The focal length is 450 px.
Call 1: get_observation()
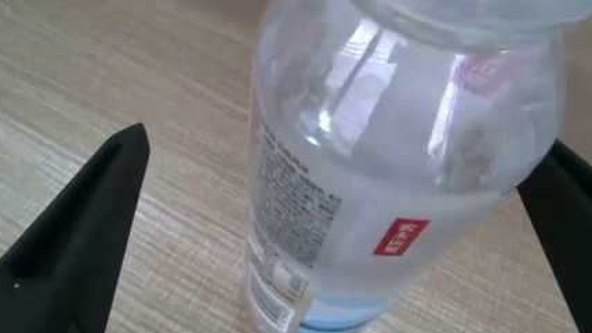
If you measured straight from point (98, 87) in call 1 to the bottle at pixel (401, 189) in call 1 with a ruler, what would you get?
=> Roughly 22.4 centimeters.
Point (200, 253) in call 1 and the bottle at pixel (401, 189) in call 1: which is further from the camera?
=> Point (200, 253) in call 1 sits farther back.
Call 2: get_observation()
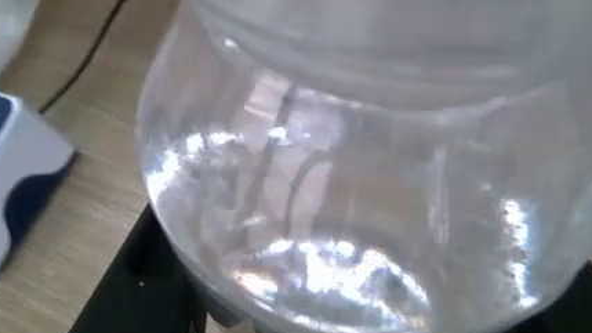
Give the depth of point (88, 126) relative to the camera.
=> I'd estimate 35.4 centimeters.
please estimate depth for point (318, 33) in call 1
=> 6.6 centimeters or so.
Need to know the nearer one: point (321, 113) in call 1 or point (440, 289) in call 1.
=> I'd say point (321, 113) in call 1.
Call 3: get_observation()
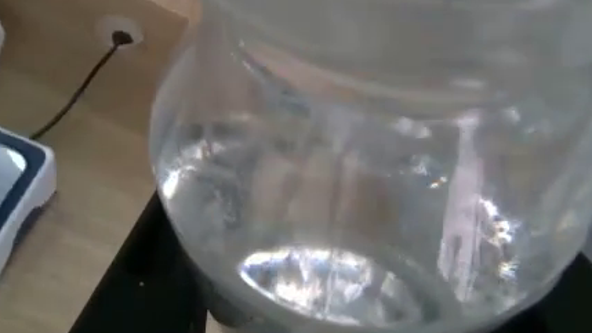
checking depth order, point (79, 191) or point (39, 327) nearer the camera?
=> That's point (39, 327).
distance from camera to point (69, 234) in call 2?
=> The camera is 31.0 centimeters from point (69, 234) in call 2.
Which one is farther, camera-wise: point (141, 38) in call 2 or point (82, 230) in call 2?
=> Probably point (141, 38) in call 2.
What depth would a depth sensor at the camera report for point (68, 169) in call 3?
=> The camera is 43.7 centimeters from point (68, 169) in call 3.
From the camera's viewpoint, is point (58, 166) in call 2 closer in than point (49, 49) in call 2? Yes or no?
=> Yes.
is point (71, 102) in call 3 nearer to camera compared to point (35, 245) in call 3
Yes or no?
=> No.
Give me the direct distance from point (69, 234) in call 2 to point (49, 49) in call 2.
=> 19.0 centimeters
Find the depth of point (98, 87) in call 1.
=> Point (98, 87) in call 1 sits about 24.7 centimeters away.
